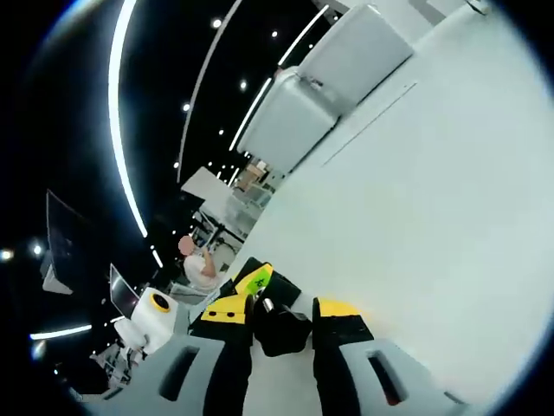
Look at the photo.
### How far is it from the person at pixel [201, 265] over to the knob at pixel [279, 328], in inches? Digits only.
63

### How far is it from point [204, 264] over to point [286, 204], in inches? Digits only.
52

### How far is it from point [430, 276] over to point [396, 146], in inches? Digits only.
7

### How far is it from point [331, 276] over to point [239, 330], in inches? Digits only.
4

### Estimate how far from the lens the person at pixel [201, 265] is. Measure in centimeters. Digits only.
145

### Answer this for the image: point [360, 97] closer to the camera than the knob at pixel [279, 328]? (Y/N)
N.

